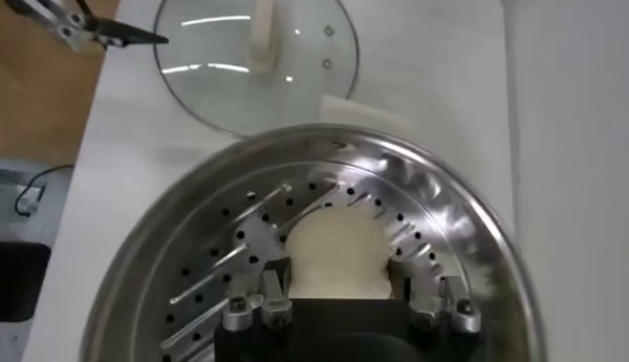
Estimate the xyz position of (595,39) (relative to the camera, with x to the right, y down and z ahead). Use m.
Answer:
(0.354, -0.178, 0.421)

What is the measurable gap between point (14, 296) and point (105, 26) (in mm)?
810

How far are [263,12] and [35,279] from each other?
82.4 cm

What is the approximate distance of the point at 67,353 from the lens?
0.368 meters

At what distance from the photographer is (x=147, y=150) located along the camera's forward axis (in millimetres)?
433

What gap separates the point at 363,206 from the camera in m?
0.291

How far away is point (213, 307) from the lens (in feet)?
0.866

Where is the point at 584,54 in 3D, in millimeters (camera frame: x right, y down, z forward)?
(349, -164, 432)

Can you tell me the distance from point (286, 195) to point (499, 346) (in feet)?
0.644

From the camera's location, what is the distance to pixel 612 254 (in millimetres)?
359

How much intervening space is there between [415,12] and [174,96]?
39.1cm

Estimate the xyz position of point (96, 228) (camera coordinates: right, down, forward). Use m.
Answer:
(-0.253, 0.055, 0.403)

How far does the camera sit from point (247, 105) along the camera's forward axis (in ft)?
1.516

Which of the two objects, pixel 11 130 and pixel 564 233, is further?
pixel 11 130

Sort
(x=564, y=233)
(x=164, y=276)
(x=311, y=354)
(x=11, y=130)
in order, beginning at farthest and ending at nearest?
(x=11, y=130), (x=564, y=233), (x=164, y=276), (x=311, y=354)

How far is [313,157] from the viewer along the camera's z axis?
279 millimetres

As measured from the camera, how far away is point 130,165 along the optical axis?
426mm

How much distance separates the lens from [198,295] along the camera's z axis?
0.875 ft

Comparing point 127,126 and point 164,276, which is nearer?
point 164,276

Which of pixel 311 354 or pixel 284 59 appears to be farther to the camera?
pixel 284 59

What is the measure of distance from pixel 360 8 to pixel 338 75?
127 millimetres

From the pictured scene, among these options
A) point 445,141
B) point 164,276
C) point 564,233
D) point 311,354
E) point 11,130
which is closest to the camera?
point 311,354

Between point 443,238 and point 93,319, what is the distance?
0.814 ft
